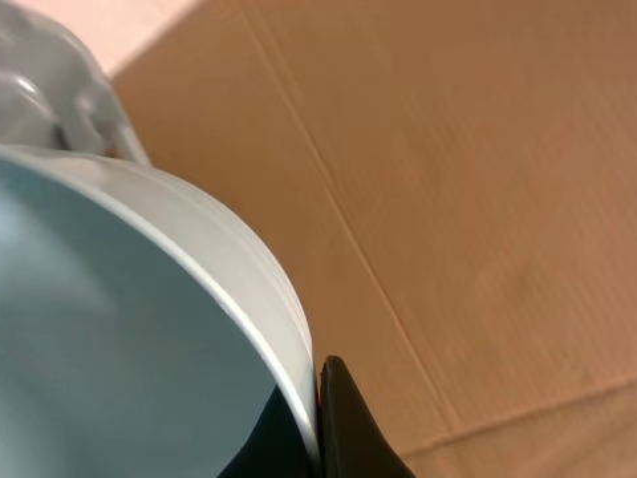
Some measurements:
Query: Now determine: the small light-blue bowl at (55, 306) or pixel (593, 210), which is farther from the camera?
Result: Pixel (593, 210) is the farther one.
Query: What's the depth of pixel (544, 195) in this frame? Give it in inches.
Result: Pixel (544, 195) sits about 11.5 inches away.
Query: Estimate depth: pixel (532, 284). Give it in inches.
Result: 11.7 inches.
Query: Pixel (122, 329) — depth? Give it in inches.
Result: Depth: 4.9 inches.
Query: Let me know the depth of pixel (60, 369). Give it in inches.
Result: It's about 4.9 inches away.
